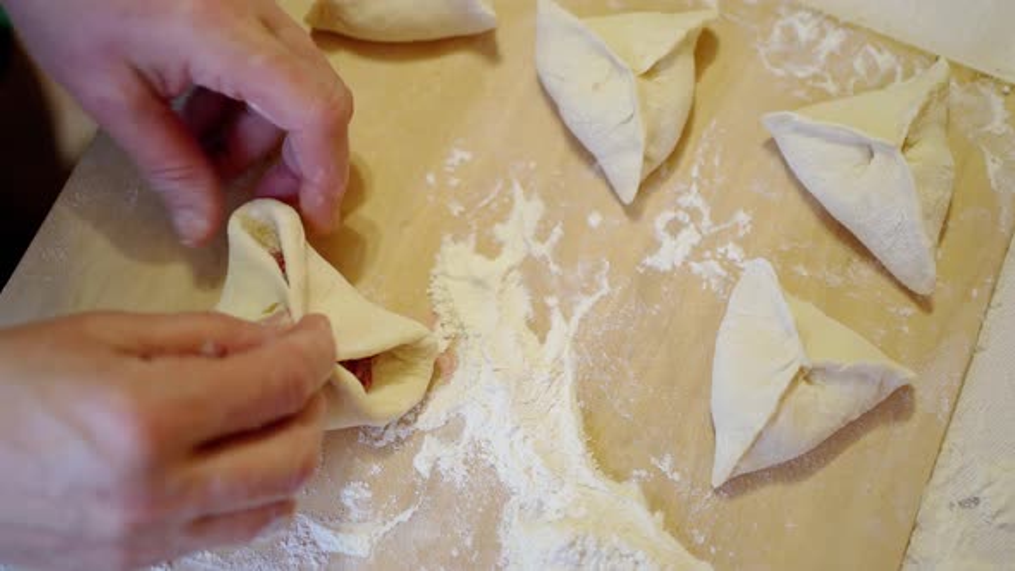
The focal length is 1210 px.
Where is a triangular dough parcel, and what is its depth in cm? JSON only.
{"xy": [879, 169], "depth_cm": 50.6}
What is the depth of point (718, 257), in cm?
52.0
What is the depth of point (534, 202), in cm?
52.4
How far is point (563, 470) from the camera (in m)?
0.483
